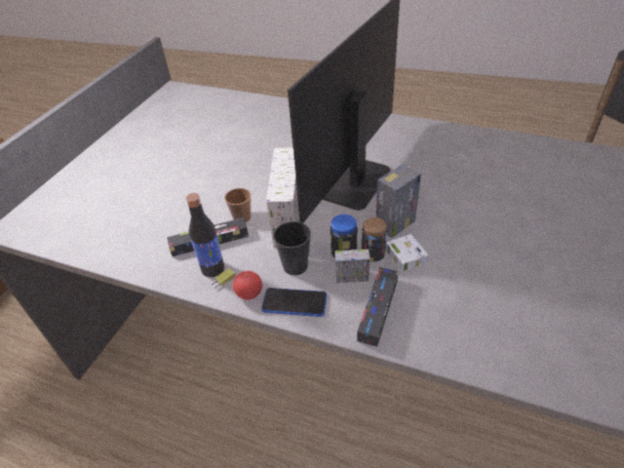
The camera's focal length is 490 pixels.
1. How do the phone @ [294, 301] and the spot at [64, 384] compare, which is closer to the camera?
The phone @ [294, 301].
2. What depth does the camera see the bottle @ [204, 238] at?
~1.11 meters.
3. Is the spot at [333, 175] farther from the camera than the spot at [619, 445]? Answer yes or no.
No.
